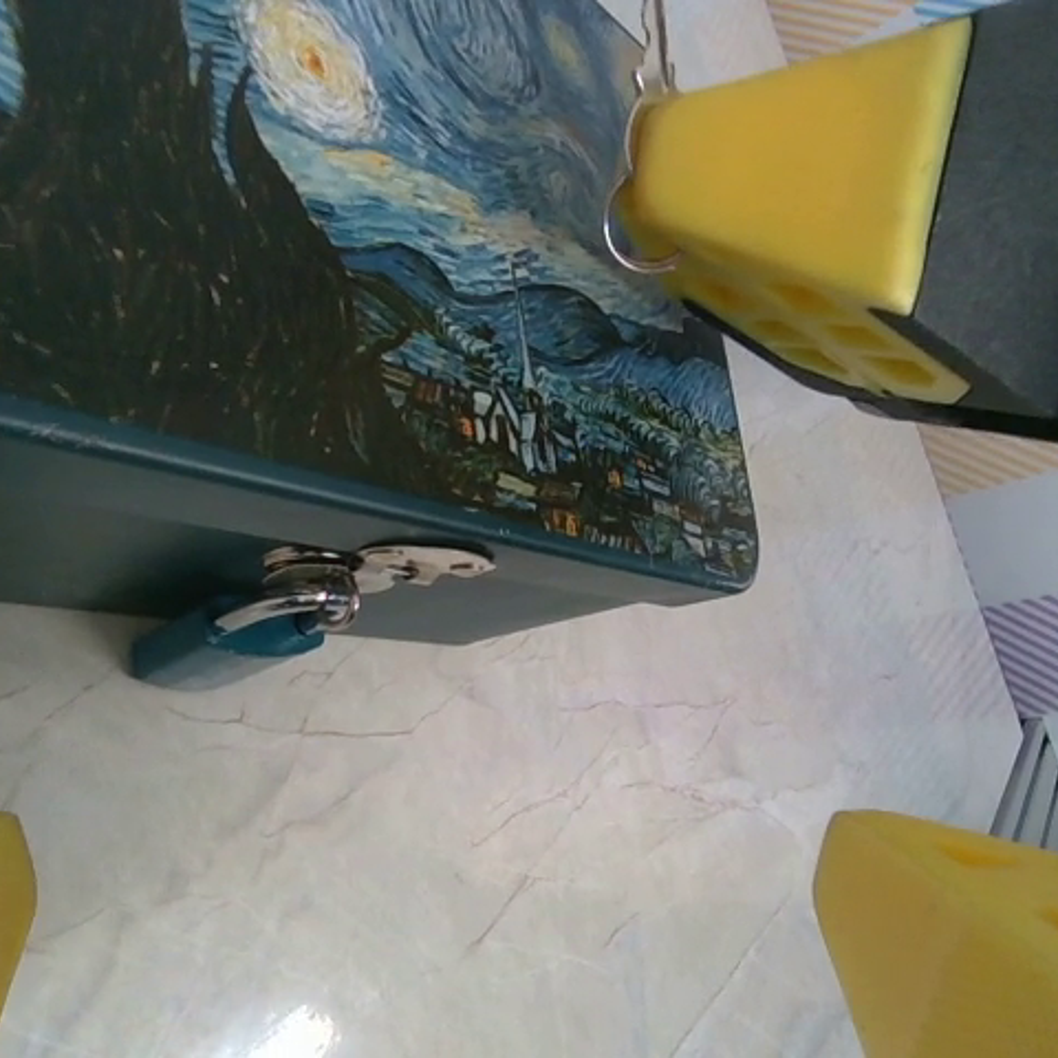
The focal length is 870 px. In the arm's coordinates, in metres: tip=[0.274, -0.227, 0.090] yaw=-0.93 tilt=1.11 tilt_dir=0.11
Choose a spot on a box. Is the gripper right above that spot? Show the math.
Box: at (278, 265)
Going straight down, the gripper lands at: (103, 883)
Gap right in the picture ≈ -0.027 m (as if seen from straight overhead; perspective puts the point's pixel right of the landing spot)
Gap up in the picture ≈ 0.063 m
Picture right, in the arm's axes = (cos(yaw), sin(yaw)) = (cos(-0.93), sin(-0.93)) = (0.598, -0.802)
Picture up, in the arm's axes = (-sin(yaw), cos(yaw)) = (0.802, 0.598)
Move = gap right × picture right + gap up × picture up = -0.027 × (0.598, -0.802) + 0.063 × (0.802, 0.598) = (0.034, 0.059) m
Target = tip + move = (0.274, -0.227) + (0.034, 0.059) = (0.308, -0.168) m
Length of the move = √(0.034² + 0.059²) = 0.068 m
Lined up (within 0.02 m)? 0.068 ≥ 0.02, so no
